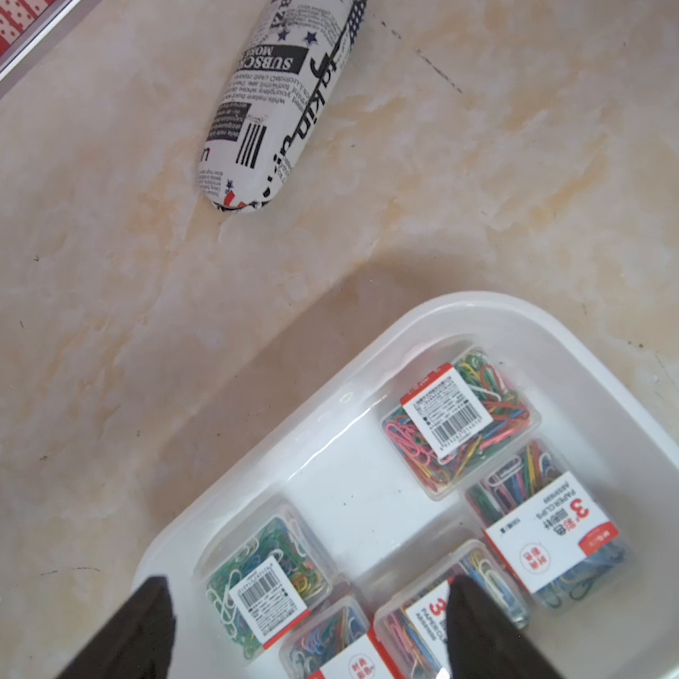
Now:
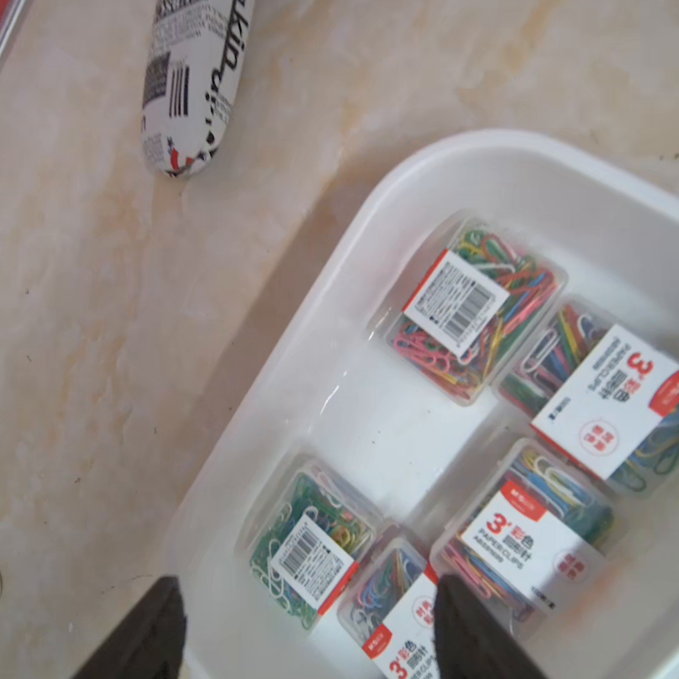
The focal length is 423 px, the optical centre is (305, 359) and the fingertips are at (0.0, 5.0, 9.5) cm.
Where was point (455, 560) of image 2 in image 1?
[393, 628]
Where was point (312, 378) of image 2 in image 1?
[308, 437]
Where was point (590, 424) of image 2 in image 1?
[531, 545]
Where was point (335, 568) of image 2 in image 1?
[288, 611]
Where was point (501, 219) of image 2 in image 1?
[499, 353]
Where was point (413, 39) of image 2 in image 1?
[461, 170]
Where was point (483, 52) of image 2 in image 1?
[515, 205]
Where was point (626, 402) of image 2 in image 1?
[562, 536]
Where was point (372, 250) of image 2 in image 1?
[393, 351]
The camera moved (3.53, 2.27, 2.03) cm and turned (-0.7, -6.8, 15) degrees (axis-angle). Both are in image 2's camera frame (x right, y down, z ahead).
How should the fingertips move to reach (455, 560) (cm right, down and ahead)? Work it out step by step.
In image 1: (393, 628)
Lens distortion: small
With the camera's turn undone = (393, 628) rotated by (0.7, 6.8, -15) degrees = (515, 592)
Parallax in x = 515 - 455 = 60 px
Pixels from centre = 515 - 305 = 210 px
Depth = (focal length * move right - pixels from centre * move ahead) / parallax = (423 * 3.53 - 210 * 2.03) / 60 = (1493.19 - 426.3) / 60 = 1066.89 / 60 = 17.8 cm
Right of the camera ~ 6.3 cm
Down from the camera ~ 7.9 cm
From the fingertips = (right, down, depth) - fingertips = (6.3, 7.9, 17.8) - (0.0, 5.0, 9.5) = (6.3, 2.9, 8.3) cm
Between the fingers? no
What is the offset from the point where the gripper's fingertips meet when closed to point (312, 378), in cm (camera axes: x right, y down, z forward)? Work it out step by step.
In image 1: (308, 437)
Lens distortion: small
With the camera's turn undone = (308, 437) rotated by (0.7, 6.8, -15) degrees = (378, 422)
Parallax in x = 378 - 312 = 66 px
Pixels from centre = 378 - 305 = 73 px
Depth = (focal length * move right - pixels from centre * move ahead) / parallax = (423 * 3.53 - 73 * 2.03) / 66 = (1493.19 - 148.19) / 66 = 1345 / 66 = 20.4 cm
Right of the camera = (x - centre x) * depth / focal length = (312 - 305) * 20.4 / 423 = 0.3 cm
Down from the camera = (y - centre y) * depth / focal length = (378 - 359) * 20.4 / 423 = 0.9 cm
From the fingertips = (right, down, depth) - fingertips = (0.3, 0.9, 20.4) - (0.0, 5.0, 9.5) = (0.3, -4.1, 10.9) cm
Between the fingers? no
